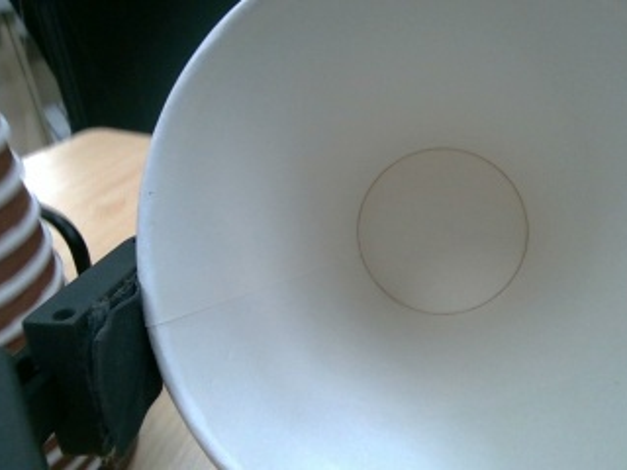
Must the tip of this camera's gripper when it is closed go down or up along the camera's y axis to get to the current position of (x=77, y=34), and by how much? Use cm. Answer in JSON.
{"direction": "up", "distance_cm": 63.6}

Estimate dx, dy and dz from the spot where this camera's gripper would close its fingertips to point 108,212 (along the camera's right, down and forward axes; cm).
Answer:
(-22.7, -2.5, 34.1)

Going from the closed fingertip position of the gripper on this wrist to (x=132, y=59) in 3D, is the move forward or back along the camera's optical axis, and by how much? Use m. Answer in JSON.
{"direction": "forward", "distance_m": 1.312}

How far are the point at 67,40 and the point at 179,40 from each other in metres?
0.358

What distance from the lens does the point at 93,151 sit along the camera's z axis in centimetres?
58.6

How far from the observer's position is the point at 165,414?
0.255 metres

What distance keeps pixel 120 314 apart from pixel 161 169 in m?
0.028

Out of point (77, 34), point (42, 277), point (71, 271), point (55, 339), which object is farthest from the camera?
point (77, 34)

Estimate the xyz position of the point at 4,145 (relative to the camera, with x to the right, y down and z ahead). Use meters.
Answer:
(-0.107, -0.031, 0.156)

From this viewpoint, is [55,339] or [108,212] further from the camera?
[108,212]

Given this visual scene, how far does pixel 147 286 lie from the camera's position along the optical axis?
0.257 ft

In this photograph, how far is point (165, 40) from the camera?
1367 millimetres

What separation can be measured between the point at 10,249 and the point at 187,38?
1.365 metres

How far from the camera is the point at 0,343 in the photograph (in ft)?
0.520

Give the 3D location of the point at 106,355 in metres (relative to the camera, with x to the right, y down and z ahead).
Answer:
(-0.032, 0.019, 0.069)

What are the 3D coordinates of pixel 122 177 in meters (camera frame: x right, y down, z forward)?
(-0.225, -0.068, 0.522)

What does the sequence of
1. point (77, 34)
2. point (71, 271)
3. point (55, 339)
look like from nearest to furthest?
point (55, 339) < point (71, 271) < point (77, 34)

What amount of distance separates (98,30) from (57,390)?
1.609m

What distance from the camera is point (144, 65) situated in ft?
4.675

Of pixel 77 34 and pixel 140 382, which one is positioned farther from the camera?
pixel 77 34

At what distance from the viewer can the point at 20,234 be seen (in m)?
0.161

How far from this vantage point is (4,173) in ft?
0.507

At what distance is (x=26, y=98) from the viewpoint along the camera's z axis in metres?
1.686

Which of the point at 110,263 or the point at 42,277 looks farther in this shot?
the point at 42,277

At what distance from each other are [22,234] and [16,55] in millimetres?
1852

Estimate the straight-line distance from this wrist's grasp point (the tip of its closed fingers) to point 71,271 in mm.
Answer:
337
